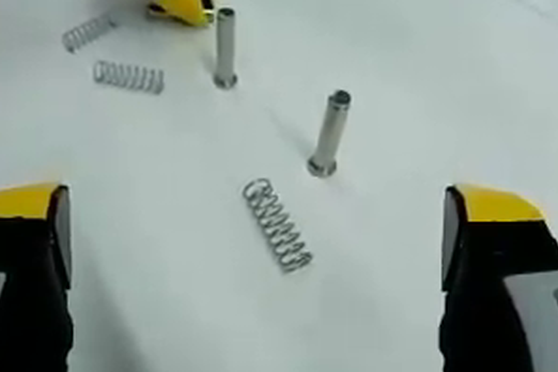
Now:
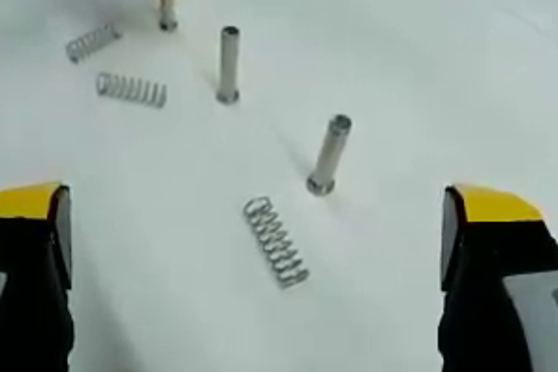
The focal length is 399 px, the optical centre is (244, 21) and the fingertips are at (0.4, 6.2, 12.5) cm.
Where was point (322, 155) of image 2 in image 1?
[322, 135]
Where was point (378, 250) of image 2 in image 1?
[382, 232]
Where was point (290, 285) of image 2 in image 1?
[292, 270]
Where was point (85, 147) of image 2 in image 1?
[84, 138]
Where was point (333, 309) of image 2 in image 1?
[336, 294]
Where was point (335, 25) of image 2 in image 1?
[333, 9]
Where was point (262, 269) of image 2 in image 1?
[263, 254]
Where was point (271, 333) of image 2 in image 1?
[274, 322]
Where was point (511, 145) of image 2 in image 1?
[512, 127]
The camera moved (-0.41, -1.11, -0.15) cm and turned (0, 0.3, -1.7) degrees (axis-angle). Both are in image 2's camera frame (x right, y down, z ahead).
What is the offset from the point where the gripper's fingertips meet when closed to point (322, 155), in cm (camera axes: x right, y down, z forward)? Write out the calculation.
In image 1: (322, 135)
Lens distortion: too large to triangulate
Estimated depth: about 20.5 cm
Right of the camera: about 4.2 cm
Down from the camera: about 7.2 cm
From the fingertips = (right, down, depth) - fingertips = (4.2, 7.2, 20.5) - (0.4, 6.2, 12.5) = (3.8, 1.0, 8.0) cm
Is that point where the fingertips would close? no
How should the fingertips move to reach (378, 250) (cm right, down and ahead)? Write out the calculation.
In image 1: (382, 232)
Lens distortion: too large to triangulate
Estimated depth: about 18.2 cm
Right of the camera: about 7.3 cm
Down from the camera: about 12.4 cm
From the fingertips = (right, down, depth) - fingertips = (7.3, 12.4, 18.2) - (0.4, 6.2, 12.5) = (6.9, 6.2, 5.7) cm
Is that point where the fingertips would close? no
